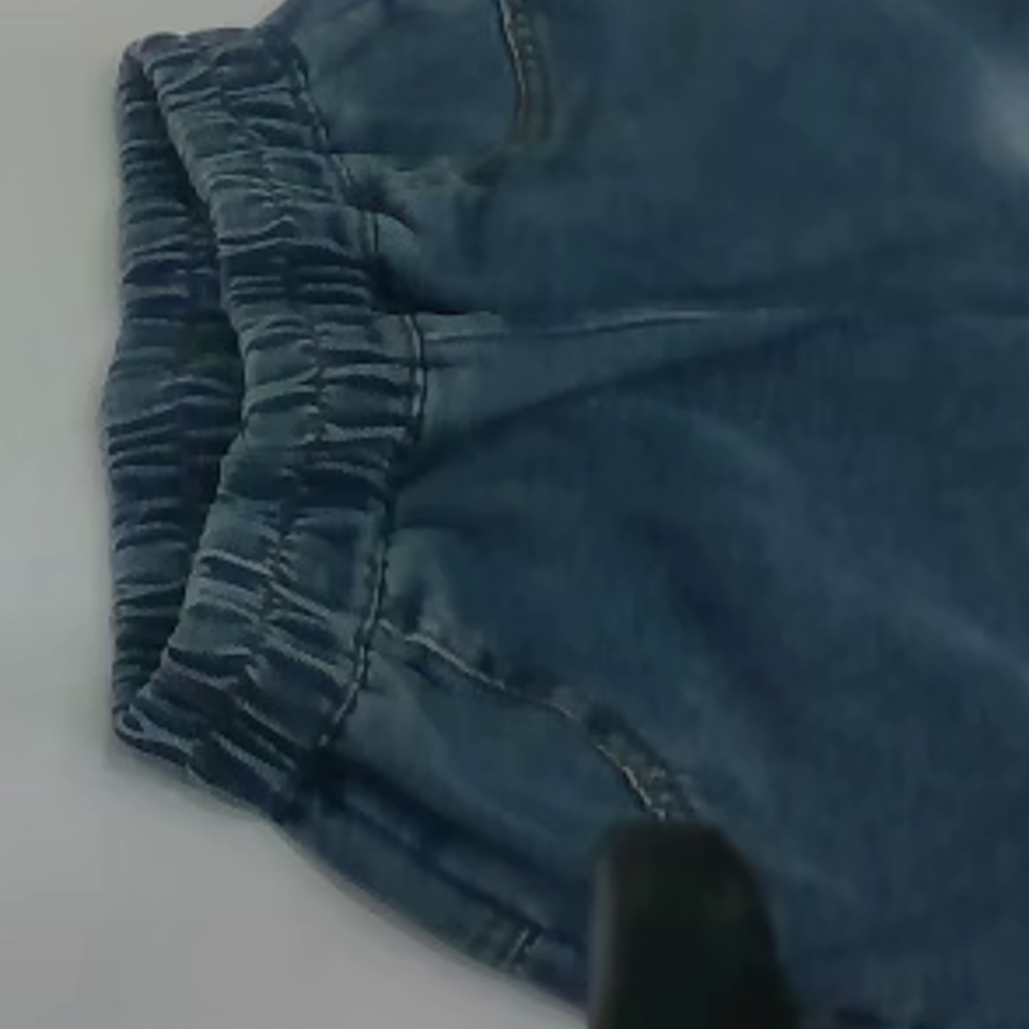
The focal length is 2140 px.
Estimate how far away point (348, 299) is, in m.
0.562
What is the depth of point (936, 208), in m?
0.588
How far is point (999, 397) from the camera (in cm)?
55.5
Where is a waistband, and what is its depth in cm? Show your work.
Position in the image: (264, 379)
Edges: (102, 412), (410, 429)
Size in the image = √((410 − 102)² + (429 − 412)²) = 308 px
Actual size ≈ 7.9 cm
Distance from the camera = focal length × actual size / size in the image = 2140 × 7.9 / 308 = 54.9 cm
